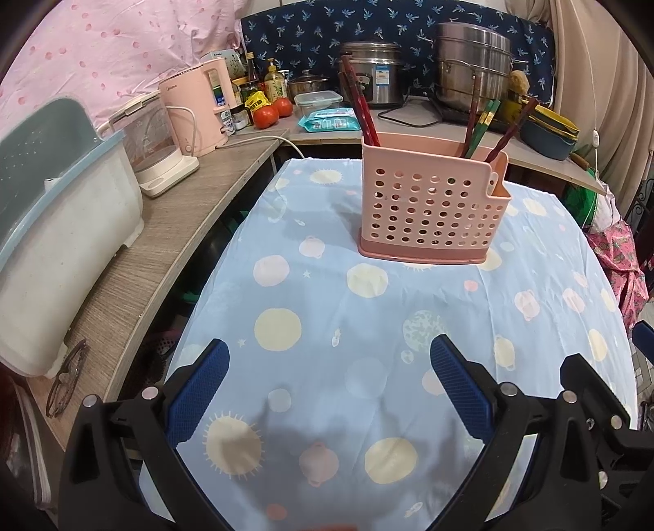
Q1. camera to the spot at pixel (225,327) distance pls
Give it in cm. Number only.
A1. 27.1

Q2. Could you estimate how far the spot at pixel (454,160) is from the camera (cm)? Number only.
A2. 20.8

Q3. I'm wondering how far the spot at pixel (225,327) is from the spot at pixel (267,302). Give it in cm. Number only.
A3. 5.9

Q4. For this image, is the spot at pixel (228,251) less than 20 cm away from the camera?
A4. No

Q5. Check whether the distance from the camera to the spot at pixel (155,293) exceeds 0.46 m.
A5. No

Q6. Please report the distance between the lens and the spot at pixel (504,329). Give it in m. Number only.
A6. 0.233

